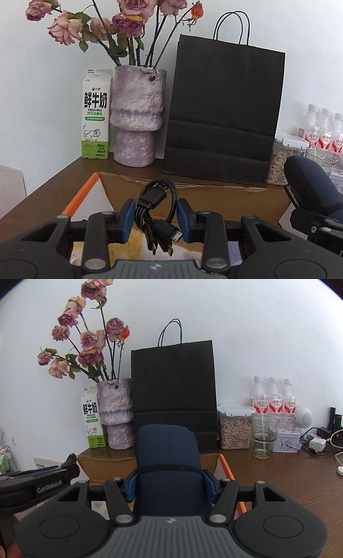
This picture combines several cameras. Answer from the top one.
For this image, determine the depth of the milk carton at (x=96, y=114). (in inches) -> Around 19.6 inches
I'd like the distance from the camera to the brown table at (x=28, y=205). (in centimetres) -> Around 28.1 centimetres
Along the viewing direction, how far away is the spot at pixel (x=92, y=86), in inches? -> Around 18.9 inches
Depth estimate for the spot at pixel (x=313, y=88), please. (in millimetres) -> Around 519 millimetres
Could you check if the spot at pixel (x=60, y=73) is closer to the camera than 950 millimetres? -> Yes
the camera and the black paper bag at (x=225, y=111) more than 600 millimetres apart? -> No
